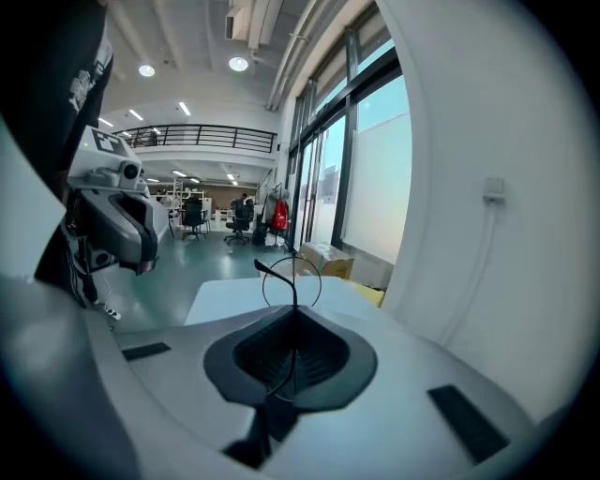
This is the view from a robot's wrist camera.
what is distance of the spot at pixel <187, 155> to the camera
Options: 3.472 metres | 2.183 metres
3.472 metres
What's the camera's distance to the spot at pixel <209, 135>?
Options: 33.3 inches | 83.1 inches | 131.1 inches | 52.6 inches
131.1 inches
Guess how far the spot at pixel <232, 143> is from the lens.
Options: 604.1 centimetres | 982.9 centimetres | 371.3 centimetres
371.3 centimetres
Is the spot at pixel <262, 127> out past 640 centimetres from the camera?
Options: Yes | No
No
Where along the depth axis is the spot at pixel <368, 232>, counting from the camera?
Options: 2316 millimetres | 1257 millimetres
1257 millimetres
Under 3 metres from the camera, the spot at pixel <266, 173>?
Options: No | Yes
No
